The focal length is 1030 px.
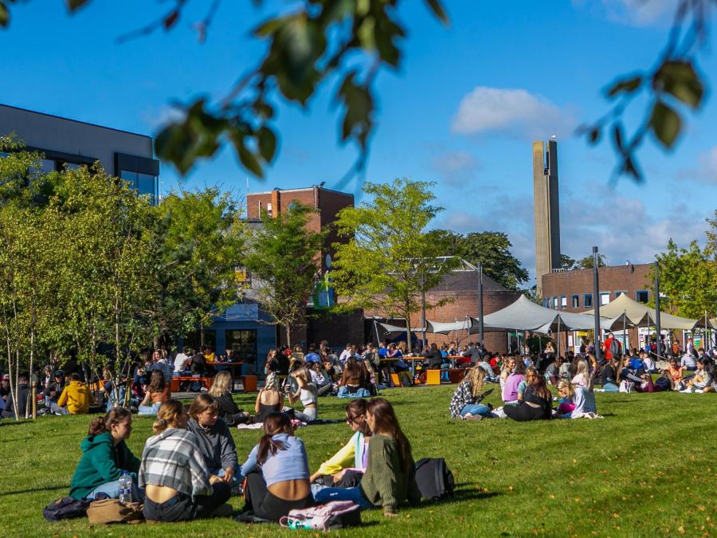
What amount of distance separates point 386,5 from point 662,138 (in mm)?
702

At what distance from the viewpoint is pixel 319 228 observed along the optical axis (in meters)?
75.5

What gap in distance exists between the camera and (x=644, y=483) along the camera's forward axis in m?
11.3

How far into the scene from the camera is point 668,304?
195 feet

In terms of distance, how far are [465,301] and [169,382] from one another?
170 feet

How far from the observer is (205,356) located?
128ft

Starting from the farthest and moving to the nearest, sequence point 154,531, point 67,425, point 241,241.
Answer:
1. point 241,241
2. point 67,425
3. point 154,531

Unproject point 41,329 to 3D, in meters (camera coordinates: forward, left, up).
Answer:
(23.54, 7.23, -1.38)

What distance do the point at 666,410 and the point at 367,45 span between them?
19.8 meters

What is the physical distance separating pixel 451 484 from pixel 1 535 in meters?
4.47

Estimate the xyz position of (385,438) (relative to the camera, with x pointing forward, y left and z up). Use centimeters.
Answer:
(1002, -26, -166)

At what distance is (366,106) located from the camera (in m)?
2.36

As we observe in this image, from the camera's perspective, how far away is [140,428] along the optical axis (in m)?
18.9

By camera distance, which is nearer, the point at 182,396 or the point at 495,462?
the point at 495,462

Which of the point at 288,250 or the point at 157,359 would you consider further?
the point at 288,250

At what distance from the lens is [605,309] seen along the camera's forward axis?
41.9 meters

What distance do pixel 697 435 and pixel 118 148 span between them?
43589 mm

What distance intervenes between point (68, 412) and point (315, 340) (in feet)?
146

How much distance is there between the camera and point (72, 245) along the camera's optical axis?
77.1ft

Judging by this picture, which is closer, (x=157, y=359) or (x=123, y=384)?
(x=123, y=384)

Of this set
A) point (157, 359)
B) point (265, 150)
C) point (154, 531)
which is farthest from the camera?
point (157, 359)

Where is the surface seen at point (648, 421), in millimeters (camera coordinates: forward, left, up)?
(18612, -5265, -2766)

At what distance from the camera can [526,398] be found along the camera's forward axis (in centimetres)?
1890
